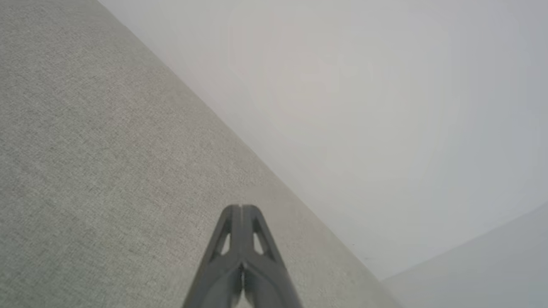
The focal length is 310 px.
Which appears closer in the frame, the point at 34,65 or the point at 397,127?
the point at 34,65

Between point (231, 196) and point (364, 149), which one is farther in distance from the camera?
point (364, 149)

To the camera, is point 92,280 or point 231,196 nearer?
point 92,280

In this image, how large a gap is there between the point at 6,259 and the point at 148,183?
0.378 feet

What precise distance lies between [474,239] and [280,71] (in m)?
0.637

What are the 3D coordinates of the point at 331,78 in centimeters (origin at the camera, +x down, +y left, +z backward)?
(-14.4, -11.1, -61.7)

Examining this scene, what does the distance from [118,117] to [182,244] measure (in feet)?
0.430

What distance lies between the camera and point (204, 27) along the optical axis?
1.903 feet

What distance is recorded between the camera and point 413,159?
68.6cm

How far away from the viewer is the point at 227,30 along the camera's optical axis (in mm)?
583

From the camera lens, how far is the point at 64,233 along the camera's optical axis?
168 mm

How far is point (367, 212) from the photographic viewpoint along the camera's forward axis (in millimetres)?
754

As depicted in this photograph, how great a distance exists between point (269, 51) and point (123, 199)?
0.455m

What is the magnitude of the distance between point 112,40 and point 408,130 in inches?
22.00

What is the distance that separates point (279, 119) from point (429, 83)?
0.290m

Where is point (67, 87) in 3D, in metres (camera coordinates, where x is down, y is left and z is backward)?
(-0.056, 0.171, -0.245)

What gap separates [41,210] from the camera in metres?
0.165

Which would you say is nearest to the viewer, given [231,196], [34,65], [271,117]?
[34,65]

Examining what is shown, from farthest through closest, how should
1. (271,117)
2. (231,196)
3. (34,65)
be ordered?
1. (271,117)
2. (231,196)
3. (34,65)

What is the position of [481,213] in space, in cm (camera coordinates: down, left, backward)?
(14.2, -49.0, -74.4)

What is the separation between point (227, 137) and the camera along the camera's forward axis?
1.438ft

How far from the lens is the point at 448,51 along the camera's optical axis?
58.3 centimetres

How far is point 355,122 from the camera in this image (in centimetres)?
65.5
